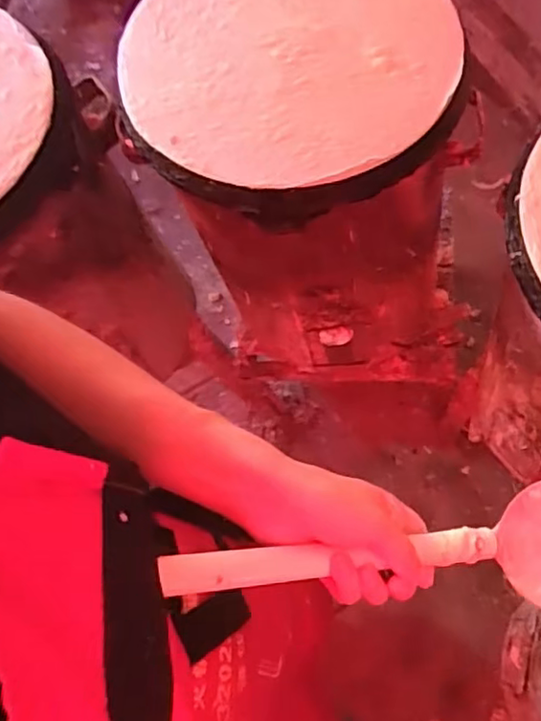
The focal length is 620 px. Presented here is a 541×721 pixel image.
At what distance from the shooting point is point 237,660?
1.449 ft

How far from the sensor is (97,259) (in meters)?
0.888

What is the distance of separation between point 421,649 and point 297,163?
0.999 m

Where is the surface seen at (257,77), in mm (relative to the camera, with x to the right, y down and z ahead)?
(-2, -306, 728)

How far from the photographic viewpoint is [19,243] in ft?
2.609

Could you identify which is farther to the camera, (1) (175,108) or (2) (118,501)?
(1) (175,108)

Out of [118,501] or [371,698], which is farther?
[371,698]

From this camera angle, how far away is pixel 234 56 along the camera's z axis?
745 millimetres

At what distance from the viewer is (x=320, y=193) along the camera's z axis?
0.662 meters

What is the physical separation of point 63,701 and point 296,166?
55.1cm

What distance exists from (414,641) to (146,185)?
124.3 centimetres

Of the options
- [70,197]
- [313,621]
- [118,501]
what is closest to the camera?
[118,501]

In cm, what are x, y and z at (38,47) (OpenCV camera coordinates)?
(-24.7, -35.1, 81.0)

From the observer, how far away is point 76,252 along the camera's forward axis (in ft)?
2.831

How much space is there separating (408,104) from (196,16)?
0.897ft

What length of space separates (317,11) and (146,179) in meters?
0.962

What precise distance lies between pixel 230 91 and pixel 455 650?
1.073m

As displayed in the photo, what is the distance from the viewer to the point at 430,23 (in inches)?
28.13

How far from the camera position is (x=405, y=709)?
3.718ft

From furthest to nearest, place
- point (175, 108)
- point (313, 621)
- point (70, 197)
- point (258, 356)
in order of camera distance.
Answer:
point (258, 356) → point (70, 197) → point (175, 108) → point (313, 621)

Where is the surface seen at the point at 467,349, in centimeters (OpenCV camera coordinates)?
(47.2, -2.3, 139.3)

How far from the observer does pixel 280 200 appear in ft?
2.206
